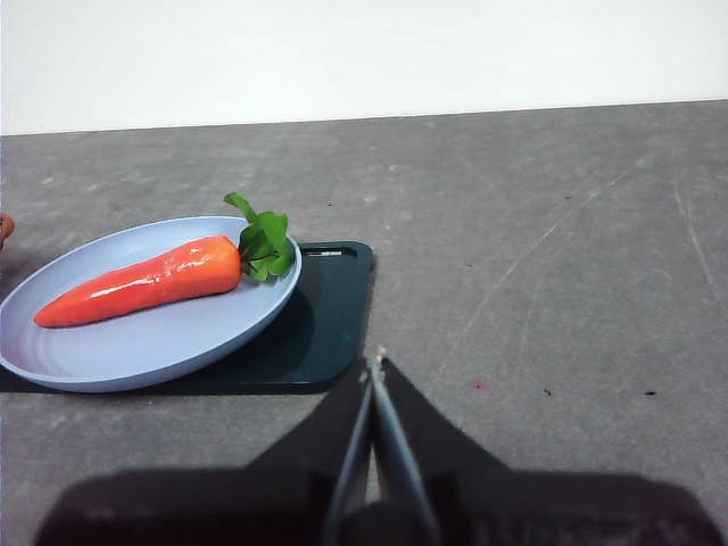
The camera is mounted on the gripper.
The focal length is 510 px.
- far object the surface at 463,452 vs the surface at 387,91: The surface at 387,91
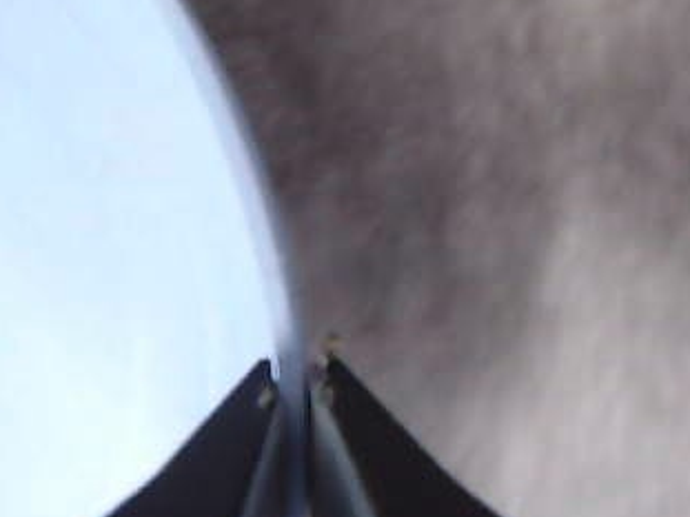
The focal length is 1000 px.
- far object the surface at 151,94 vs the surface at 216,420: The surface at 151,94
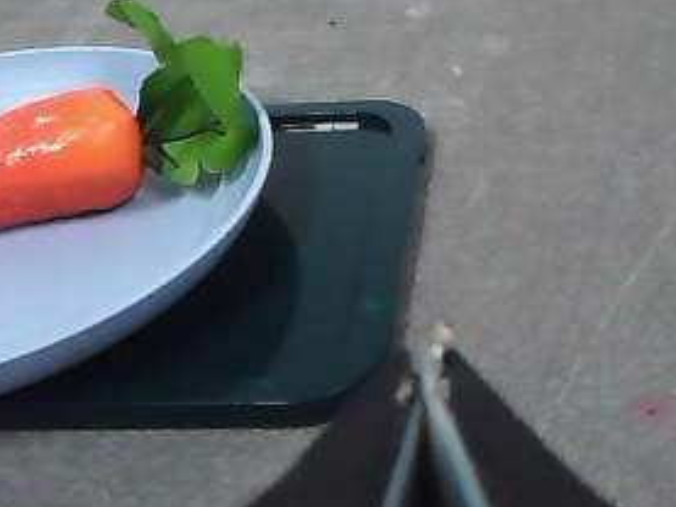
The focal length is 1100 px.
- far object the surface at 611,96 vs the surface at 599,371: The surface at 611,96
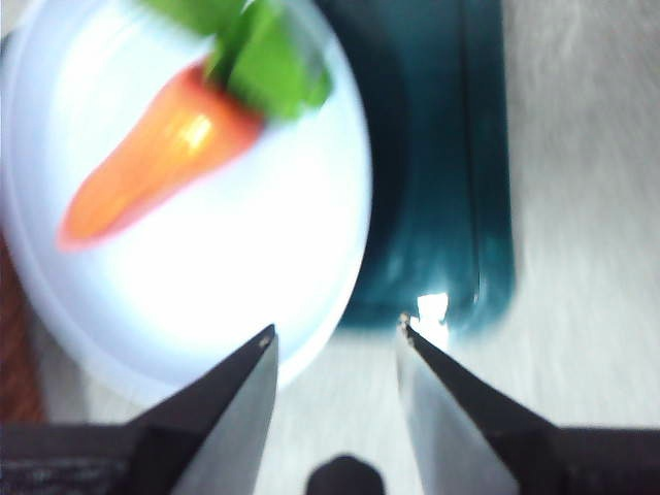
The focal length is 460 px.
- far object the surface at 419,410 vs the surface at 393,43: The surface at 393,43
